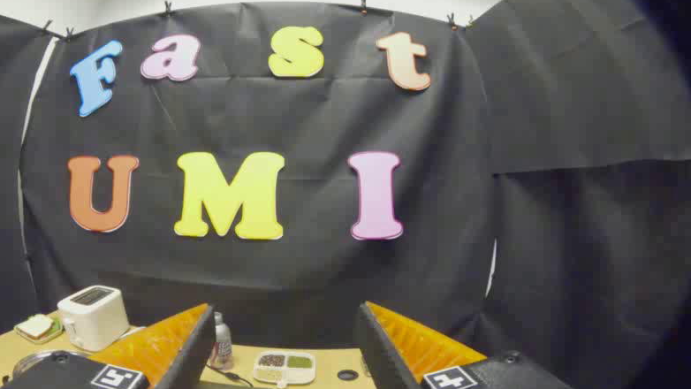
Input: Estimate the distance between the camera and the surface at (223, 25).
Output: ~811 millimetres
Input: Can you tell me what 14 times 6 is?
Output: 14 times 6 is 84.
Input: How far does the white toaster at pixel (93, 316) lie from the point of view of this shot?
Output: ~429 millimetres
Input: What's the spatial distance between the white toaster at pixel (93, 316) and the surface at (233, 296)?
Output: ~417 millimetres
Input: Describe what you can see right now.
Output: My two orange-padded gripper fingers are in front of a table holding a white appliance, a bottle and a divided tray, with colourful letters spelling "Fast UMI" on a black backdrop behind it.
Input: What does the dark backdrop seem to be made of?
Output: Black fabric or similar sheeting
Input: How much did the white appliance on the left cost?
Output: I can't tell its price.
